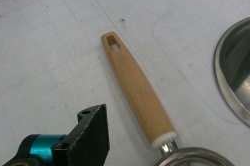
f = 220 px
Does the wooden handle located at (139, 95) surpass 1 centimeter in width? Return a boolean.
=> true
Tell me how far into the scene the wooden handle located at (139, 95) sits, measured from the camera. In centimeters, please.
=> around 17.1 centimeters
